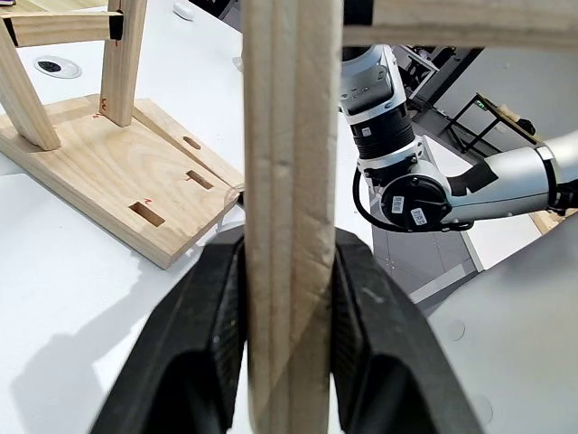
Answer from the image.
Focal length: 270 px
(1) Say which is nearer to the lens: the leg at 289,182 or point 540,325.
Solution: The leg at 289,182
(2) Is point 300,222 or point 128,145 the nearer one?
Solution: Point 300,222
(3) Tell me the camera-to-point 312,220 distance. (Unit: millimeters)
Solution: 65 millimeters
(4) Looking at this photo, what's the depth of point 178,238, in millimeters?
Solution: 284 millimeters
